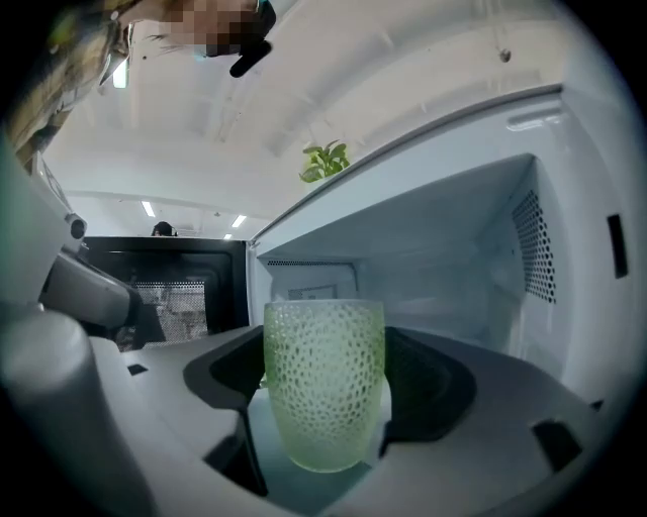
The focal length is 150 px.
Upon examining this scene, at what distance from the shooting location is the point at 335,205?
0.108 m

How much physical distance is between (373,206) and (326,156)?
0.161 metres

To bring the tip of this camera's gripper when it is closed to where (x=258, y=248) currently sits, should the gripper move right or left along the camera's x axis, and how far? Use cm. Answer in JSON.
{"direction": "left", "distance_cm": 9.1}

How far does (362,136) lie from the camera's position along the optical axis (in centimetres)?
262.0

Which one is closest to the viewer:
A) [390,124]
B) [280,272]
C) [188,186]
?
[280,272]

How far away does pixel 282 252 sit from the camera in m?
0.211

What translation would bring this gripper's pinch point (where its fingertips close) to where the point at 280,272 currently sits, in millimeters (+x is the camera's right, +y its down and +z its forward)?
(-65, -23, 140)

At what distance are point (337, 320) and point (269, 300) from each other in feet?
0.616

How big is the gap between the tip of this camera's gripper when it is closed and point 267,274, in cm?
14.7

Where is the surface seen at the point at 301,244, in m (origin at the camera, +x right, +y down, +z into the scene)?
(-0.026, -0.011, 0.179)

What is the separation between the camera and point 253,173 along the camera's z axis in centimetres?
261.0

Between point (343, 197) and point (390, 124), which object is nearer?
point (343, 197)

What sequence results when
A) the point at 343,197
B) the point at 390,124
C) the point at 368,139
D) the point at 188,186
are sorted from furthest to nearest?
the point at 368,139 > the point at 390,124 > the point at 188,186 > the point at 343,197

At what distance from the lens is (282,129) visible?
7.339 ft

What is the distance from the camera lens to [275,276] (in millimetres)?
238

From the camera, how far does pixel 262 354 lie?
73mm

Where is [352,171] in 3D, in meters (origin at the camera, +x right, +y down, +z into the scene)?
(0.019, -0.057, 0.095)

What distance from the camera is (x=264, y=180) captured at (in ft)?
9.110

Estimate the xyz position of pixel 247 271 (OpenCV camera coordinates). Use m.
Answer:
(-0.116, 0.025, 0.215)

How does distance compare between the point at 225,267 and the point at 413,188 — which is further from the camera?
the point at 225,267

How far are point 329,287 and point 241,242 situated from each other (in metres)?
0.204

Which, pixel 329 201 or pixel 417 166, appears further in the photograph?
pixel 329 201

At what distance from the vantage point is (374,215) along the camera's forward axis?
10.3 centimetres

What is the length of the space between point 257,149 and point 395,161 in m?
3.620

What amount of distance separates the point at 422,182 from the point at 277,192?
10.947ft

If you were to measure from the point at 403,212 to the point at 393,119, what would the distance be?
3.473 m

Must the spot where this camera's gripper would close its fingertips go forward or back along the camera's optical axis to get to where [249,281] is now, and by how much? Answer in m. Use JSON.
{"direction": "forward", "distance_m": 0.107}
